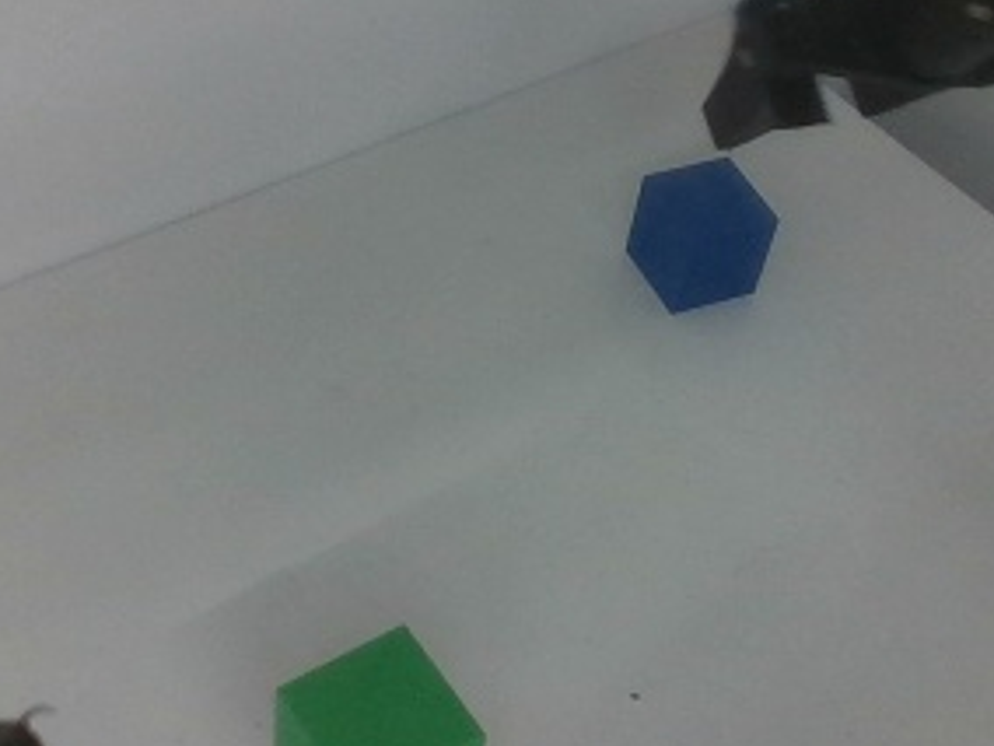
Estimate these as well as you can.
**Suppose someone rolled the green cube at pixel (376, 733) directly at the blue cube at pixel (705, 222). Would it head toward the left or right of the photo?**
right

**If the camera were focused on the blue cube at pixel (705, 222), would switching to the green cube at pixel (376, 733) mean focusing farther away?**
no

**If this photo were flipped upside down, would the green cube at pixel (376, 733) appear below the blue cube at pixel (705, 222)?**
no

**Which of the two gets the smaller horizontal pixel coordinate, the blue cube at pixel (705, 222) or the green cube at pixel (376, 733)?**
the green cube

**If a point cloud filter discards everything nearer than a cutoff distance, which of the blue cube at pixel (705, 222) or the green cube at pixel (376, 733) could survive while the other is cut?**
the blue cube

